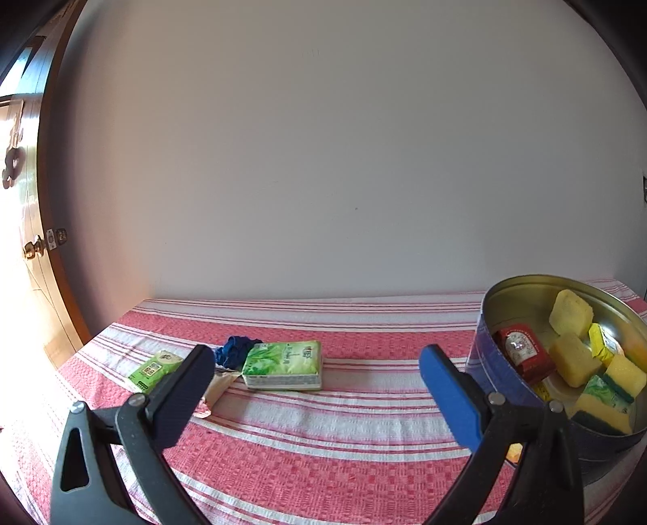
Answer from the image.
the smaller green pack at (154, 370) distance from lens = 20.7cm
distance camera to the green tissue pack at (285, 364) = 21.4cm
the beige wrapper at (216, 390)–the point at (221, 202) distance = 28.7cm
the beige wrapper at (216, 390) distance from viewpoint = 20.2cm
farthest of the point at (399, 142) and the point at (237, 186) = the point at (237, 186)
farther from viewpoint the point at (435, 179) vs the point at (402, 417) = the point at (435, 179)
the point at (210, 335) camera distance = 32.0cm
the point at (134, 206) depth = 39.9cm
